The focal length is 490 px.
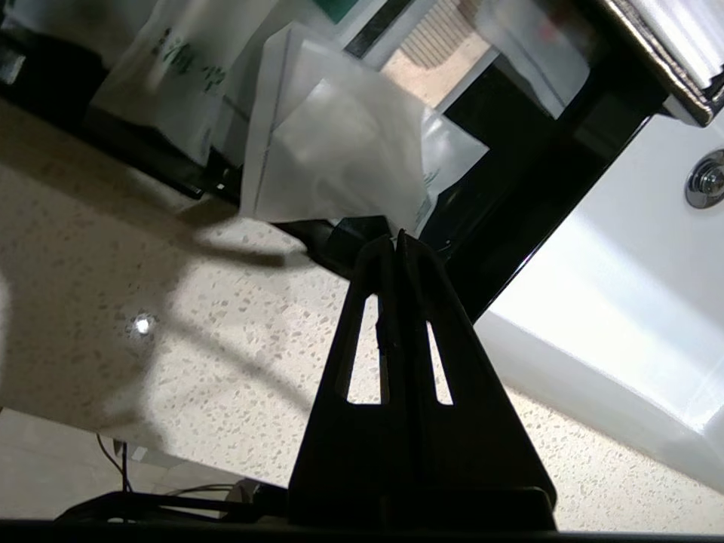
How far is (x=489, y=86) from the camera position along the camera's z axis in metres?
0.20

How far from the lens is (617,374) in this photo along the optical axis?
519 mm

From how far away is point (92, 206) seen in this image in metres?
0.20

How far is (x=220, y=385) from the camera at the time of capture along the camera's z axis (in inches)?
10.18

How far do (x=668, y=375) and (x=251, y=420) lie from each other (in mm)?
487

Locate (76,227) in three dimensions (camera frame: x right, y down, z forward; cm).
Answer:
(-12.0, -1.8, 20.4)

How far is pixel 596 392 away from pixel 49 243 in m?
0.46

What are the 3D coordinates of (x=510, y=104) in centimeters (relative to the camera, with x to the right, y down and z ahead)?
(6.1, -6.8, 20.3)

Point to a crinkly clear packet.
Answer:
(332, 151)

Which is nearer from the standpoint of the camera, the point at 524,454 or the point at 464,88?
the point at 524,454

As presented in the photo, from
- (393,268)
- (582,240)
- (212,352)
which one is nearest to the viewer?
(393,268)

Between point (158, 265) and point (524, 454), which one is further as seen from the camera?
point (158, 265)

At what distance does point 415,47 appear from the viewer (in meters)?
0.19

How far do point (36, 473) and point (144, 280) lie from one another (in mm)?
1236

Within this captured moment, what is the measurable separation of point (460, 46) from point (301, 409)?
0.20m

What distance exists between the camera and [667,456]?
42.1 cm

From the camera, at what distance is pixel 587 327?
0.49 meters

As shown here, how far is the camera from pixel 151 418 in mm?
258
